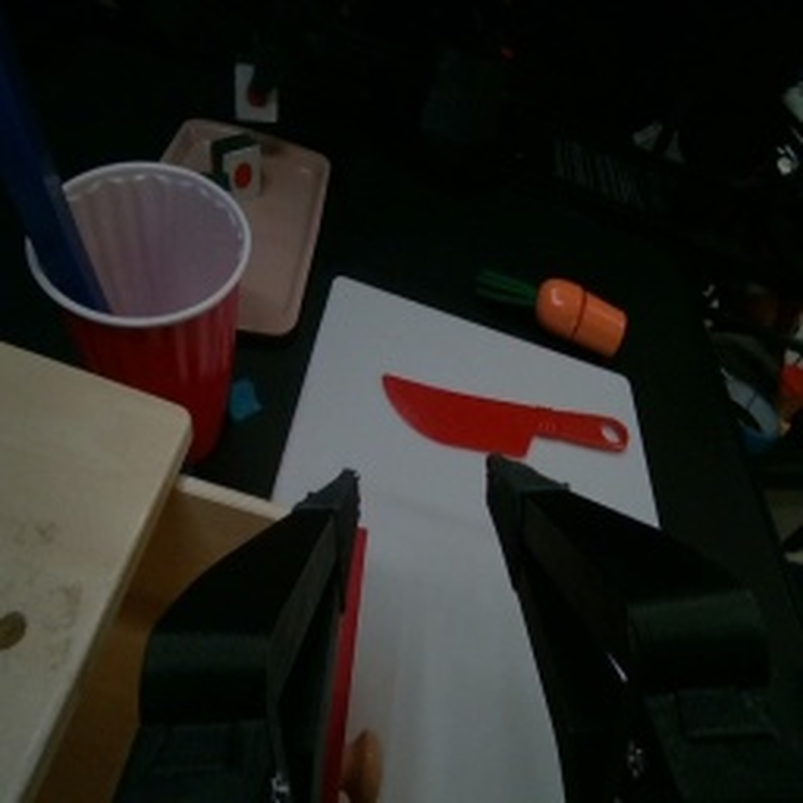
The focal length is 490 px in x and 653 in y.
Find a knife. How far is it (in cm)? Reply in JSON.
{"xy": [440, 415], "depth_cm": 30.8}
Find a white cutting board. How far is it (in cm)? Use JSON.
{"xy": [446, 679], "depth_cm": 22.7}
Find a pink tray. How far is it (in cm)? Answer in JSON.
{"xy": [287, 218], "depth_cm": 38.2}
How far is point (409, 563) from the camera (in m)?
0.253
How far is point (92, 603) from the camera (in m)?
0.127
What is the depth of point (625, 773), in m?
0.076
